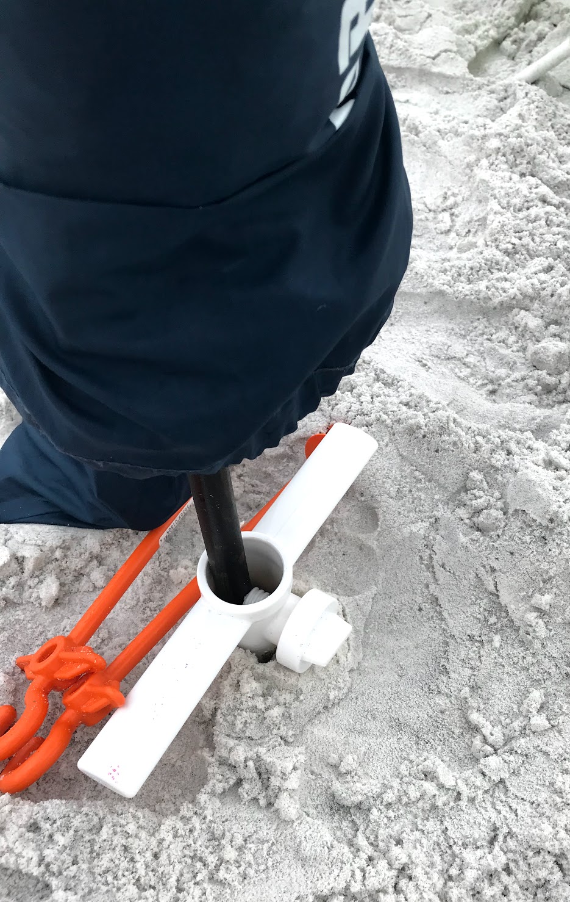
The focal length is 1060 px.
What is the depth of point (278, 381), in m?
0.570
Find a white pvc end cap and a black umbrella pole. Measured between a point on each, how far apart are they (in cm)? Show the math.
White pvc end cap: at (311, 632), depth ≈ 76.1 cm
Black umbrella pole: at (220, 534), depth ≈ 71.4 cm
Difference in the image plane ≈ 9.7 cm
Depth difference = 76.1 - 71.4 = 4.7 cm
Distance = √(difference in the image plane² + depth difference²) = √(9.7² + 4.7²) = 10.8 cm
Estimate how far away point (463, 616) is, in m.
0.827
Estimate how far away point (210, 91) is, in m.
0.498
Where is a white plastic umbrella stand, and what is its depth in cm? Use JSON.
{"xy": [237, 620], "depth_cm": 74.3}
